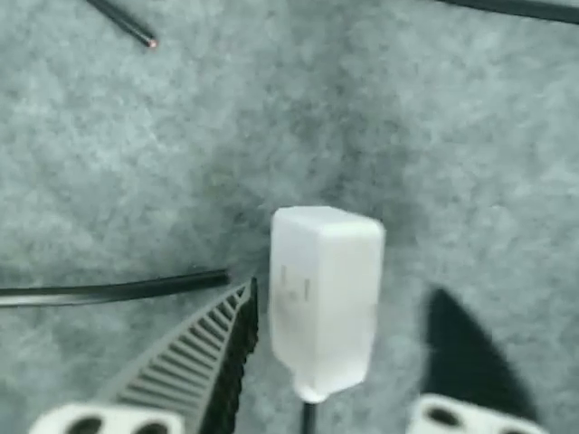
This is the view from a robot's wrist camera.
**Question:** depth from camera for pixel x=476, y=19
In inches, please. Leave out the unit.
**Answer:** 5.7

**Question:** Looking at this photo, is pixel x=41, y=353 farther from the camera than pixel x=437, y=22? Reply YES or NO.
**Answer:** NO.

**Question:** Is distance camera to pixel x=39, y=155 smaller than 2 in? Reply YES or NO.
**Answer:** NO.

**Question:** Give me the depth of pixel x=157, y=28. In inches, please. Leave out the unit.
**Answer:** 4.6

